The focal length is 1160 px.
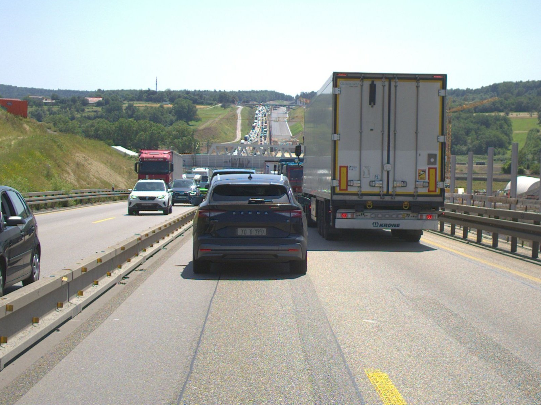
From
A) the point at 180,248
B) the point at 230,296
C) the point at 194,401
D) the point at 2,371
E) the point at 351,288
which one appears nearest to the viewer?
the point at 194,401

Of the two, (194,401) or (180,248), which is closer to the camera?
(194,401)

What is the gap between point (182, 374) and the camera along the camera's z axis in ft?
29.7

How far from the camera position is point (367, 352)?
33.9 ft

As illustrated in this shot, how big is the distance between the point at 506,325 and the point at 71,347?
15.3 feet

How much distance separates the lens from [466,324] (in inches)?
486

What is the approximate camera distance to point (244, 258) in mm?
17311

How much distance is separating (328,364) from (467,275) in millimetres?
9587

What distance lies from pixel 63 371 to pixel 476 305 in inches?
256

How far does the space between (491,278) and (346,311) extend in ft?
17.3

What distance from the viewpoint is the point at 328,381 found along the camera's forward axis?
8.96 meters

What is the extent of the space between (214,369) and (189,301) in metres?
4.98

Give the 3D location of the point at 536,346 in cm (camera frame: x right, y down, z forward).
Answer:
(251, 135, 1092)

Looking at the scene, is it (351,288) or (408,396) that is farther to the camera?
(351,288)

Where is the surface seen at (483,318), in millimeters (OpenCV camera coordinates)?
(2416, 1308, 13167)

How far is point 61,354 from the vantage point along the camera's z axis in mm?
9942

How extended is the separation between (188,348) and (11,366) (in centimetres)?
183

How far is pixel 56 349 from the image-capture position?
10363 mm

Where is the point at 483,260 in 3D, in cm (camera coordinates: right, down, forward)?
(411, 111, 2238)

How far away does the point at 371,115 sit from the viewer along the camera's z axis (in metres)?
25.9

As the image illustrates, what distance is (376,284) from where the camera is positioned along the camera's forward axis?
1687cm

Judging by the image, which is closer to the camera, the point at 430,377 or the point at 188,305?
the point at 430,377

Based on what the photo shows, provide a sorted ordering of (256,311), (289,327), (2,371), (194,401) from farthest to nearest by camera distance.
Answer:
(256,311) → (289,327) → (2,371) → (194,401)
